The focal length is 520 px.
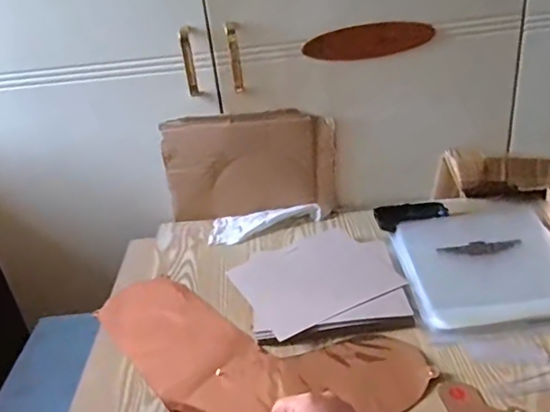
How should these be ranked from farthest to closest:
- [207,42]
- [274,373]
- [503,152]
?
1. [503,152]
2. [207,42]
3. [274,373]

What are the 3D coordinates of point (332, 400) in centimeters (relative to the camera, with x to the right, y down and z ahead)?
(5.3, 17.7, 47.6)

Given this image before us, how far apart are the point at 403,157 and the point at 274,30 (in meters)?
0.30

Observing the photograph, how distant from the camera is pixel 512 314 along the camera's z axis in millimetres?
643

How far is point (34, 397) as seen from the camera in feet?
2.06

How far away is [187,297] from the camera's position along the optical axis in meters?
0.74

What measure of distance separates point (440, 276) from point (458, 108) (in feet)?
1.00

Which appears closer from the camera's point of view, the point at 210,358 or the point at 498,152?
the point at 210,358

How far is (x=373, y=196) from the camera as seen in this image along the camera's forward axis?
91.1 cm

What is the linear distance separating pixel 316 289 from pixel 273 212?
20.7cm

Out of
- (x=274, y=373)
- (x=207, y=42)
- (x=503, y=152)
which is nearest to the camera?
(x=274, y=373)

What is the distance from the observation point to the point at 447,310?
25.77 inches

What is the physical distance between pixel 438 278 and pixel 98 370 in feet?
1.47

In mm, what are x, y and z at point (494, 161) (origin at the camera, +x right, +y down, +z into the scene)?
(356, -72, 852)

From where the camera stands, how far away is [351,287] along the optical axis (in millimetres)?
701

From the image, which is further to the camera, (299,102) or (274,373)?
(299,102)

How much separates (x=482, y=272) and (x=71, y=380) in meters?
0.55

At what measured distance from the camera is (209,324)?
68.8 centimetres

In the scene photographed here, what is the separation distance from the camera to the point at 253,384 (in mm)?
590

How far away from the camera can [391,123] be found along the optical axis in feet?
2.85

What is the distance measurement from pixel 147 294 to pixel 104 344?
10.1 cm

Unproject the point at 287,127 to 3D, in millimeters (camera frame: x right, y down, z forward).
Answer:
(21, -126, 845)

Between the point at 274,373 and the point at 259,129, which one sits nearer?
the point at 274,373
